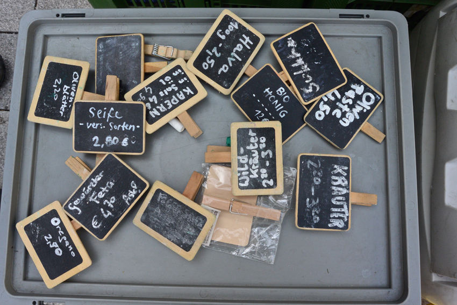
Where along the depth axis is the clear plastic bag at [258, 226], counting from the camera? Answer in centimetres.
48.2cm

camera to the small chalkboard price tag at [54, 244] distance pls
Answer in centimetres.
47.9cm

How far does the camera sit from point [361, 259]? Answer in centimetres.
48.0cm

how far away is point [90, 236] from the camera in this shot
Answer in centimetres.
48.6cm

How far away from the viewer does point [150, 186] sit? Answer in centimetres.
48.9cm

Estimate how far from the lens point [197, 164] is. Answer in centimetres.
49.3cm

